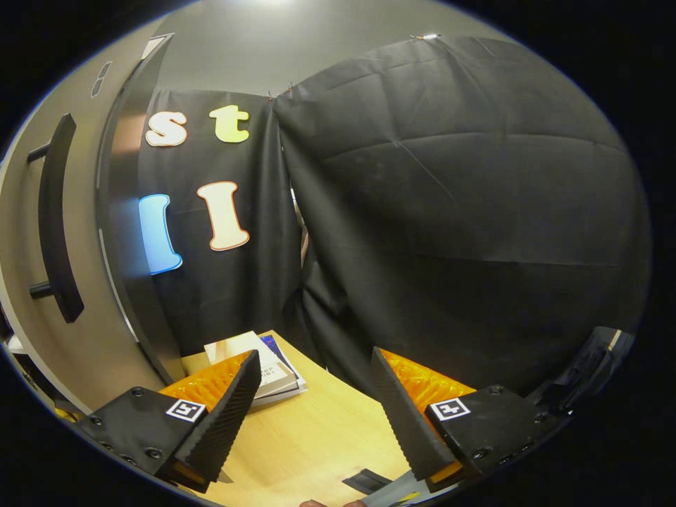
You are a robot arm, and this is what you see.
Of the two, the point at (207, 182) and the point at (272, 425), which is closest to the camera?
point at (272, 425)
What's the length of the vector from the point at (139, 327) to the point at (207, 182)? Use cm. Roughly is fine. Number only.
72
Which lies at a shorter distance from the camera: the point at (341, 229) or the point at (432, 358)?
point at (432, 358)
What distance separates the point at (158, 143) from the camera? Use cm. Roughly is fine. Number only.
56
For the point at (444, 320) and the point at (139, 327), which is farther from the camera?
point at (444, 320)
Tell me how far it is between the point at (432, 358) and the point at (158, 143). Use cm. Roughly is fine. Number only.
134
